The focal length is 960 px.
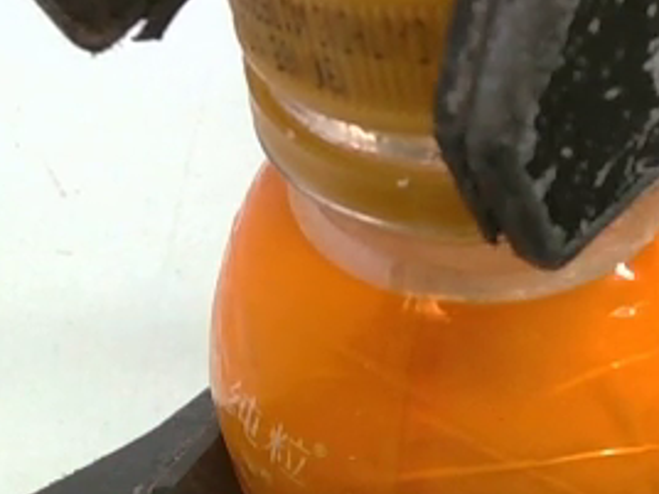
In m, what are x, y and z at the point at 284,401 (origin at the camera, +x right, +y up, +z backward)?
(-0.004, -0.015, -0.092)

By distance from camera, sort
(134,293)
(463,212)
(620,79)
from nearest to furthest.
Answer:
(620,79)
(463,212)
(134,293)

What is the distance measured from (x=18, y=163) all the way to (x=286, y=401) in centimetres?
53.4

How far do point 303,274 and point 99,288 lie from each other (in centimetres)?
46.8

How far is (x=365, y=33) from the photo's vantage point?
62mm

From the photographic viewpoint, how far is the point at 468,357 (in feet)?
0.27

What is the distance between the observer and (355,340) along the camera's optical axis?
8.6 cm

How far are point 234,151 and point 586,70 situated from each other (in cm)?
53.5

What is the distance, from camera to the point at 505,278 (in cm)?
7.9

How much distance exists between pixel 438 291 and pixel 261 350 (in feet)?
0.07

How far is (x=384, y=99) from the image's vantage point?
0.07 meters

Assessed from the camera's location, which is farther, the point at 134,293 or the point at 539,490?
the point at 134,293

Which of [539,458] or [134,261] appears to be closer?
[539,458]

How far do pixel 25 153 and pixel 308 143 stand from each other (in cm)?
55.2

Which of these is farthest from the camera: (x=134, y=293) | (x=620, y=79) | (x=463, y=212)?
(x=134, y=293)

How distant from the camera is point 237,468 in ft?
0.36

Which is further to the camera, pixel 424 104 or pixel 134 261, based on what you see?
pixel 134 261

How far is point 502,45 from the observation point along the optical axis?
1.89 inches

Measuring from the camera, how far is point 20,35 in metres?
0.65

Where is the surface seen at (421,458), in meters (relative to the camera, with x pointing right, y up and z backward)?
(0.008, -0.019, -0.085)

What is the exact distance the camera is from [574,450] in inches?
3.29

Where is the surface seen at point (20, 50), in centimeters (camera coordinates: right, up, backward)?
(-18.7, 12.2, -64.1)

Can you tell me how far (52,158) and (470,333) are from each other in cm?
54.1
